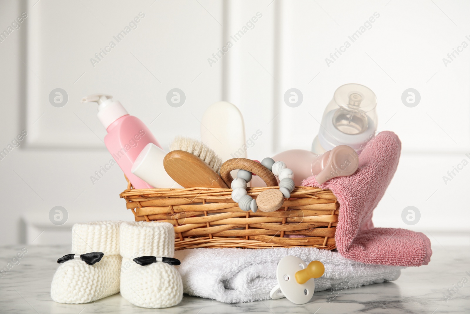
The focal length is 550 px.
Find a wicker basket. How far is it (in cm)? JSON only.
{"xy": [236, 223], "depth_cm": 63.8}
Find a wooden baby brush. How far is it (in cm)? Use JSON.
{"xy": [193, 164], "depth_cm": 62.2}
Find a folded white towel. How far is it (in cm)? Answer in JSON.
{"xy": [260, 271], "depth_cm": 59.5}
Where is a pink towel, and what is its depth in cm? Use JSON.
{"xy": [362, 208], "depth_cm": 63.1}
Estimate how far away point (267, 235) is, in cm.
64.2
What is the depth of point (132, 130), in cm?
72.9
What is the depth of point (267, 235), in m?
0.64
